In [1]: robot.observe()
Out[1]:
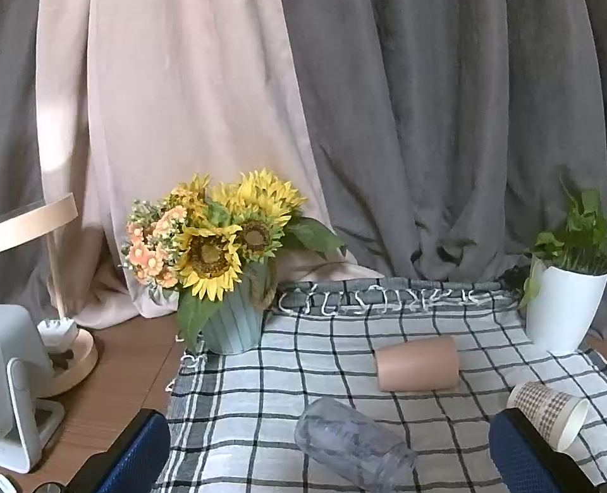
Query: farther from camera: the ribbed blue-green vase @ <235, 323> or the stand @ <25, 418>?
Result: ribbed blue-green vase
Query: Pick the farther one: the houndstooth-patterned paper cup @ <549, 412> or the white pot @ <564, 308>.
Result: white pot
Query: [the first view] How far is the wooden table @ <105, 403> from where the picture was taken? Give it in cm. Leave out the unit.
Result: 49.4
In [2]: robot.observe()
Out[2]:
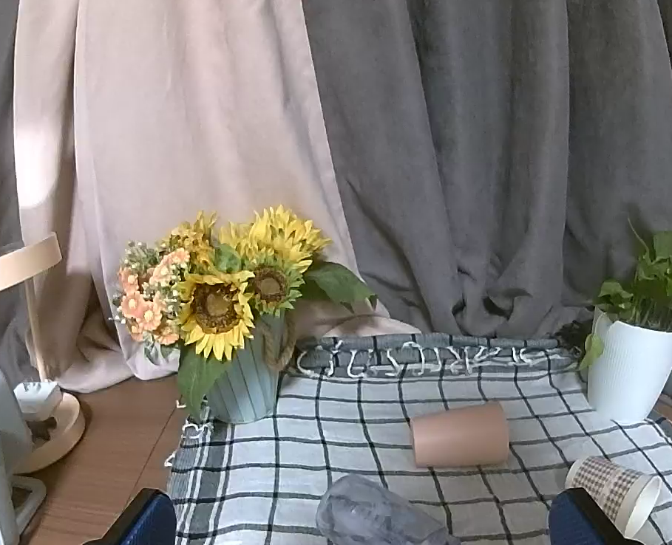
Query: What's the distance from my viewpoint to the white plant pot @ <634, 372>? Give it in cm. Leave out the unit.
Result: 51.0
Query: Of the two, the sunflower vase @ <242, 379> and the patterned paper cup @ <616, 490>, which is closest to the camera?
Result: patterned paper cup
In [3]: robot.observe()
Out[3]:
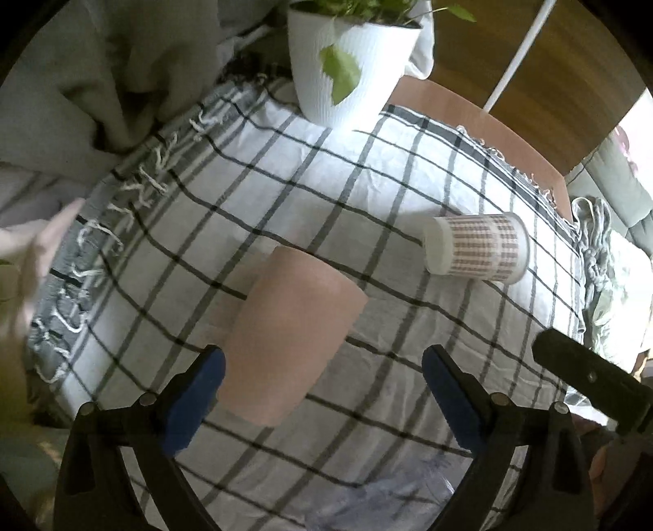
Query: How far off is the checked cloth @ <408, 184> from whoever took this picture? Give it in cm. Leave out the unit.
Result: 25.7
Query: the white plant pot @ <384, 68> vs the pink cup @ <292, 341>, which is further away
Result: white plant pot
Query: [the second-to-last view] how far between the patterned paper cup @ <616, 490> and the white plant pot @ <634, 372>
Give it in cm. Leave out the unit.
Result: 22.3
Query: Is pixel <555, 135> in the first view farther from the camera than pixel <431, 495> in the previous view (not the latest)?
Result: Yes.
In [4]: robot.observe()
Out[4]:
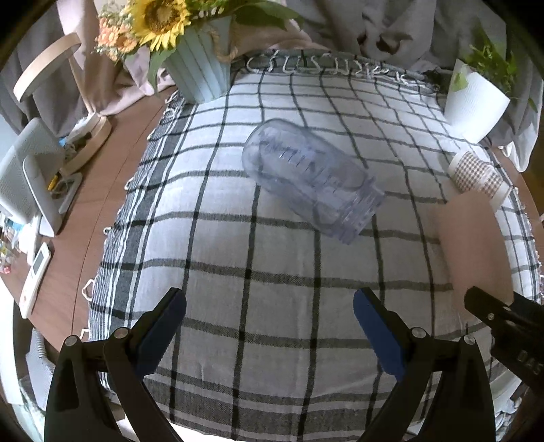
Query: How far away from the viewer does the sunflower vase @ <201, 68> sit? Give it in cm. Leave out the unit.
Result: 25.8
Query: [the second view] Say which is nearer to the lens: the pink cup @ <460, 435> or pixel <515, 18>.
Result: pink cup @ <460, 435>
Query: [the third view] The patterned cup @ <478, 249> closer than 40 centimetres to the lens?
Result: Yes.
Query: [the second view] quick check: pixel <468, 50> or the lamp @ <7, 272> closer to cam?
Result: lamp @ <7, 272>
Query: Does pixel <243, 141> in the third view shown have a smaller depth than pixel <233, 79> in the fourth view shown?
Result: Yes.
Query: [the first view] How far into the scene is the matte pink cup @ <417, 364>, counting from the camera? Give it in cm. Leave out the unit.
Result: 47.4
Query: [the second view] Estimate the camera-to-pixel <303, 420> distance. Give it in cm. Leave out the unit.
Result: 59.1
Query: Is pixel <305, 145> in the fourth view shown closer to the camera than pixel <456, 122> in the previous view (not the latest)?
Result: Yes.
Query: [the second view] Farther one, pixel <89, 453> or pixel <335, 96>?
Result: pixel <335, 96>
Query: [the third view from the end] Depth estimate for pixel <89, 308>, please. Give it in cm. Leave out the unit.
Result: 73.9
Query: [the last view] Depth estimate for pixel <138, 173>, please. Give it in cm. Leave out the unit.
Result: 25.3
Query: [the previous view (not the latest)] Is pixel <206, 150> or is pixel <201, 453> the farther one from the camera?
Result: pixel <206, 150>
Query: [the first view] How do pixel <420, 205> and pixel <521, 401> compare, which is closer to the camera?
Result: pixel <521, 401>
